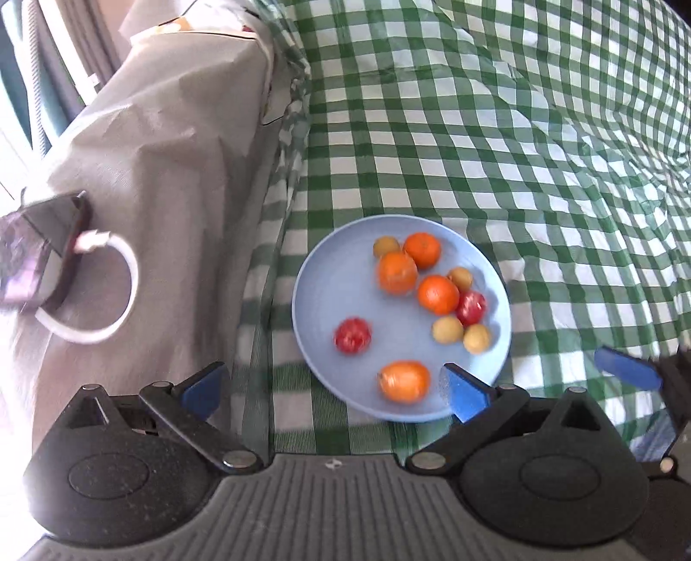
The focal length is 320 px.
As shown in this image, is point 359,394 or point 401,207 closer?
point 359,394

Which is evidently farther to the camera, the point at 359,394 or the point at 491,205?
the point at 491,205

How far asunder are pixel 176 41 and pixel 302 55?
20.2 cm

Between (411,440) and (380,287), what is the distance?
137 millimetres

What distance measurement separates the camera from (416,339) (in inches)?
10.83

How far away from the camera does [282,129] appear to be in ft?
1.291

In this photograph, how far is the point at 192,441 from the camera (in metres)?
0.063

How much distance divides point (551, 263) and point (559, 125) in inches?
11.92

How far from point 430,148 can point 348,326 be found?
0.965ft

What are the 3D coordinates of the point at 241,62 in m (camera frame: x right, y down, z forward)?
(-0.111, -0.263, 0.295)

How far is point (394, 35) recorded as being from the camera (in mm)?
399

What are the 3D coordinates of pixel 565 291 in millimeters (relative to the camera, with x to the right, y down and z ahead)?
(262, 4, 300)

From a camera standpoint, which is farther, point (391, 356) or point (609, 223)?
point (609, 223)

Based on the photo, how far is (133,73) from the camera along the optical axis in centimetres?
23.9

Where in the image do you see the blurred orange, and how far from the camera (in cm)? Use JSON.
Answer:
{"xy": [404, 381], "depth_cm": 23.2}

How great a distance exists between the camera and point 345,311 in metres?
0.286

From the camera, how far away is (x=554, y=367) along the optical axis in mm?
261

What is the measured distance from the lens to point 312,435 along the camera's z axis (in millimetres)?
237
